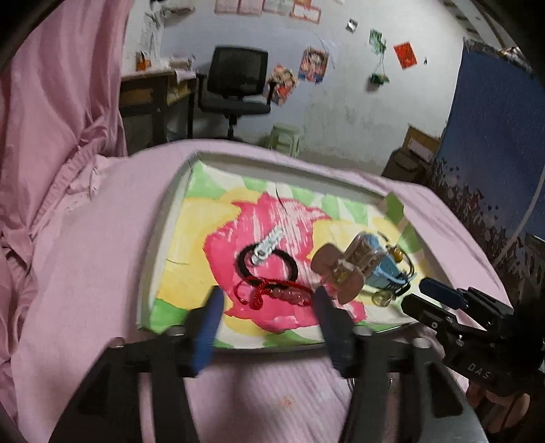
The shallow tray at (160, 245) lies at roughly 15.2 cm from the camera.
Going straight from the spot at (420, 264) to the shallow tray at (160, 245) covers 34.1 cm.
Straight-line distance, the spot at (196, 141) to the spot at (342, 140): 211.5 cm.
Straight-line distance, the spot at (171, 147) to the spot at (253, 93): 145.0 cm.
The segment joining the spot at (403, 315) and the spot at (250, 221) has a length of 20.2 cm.
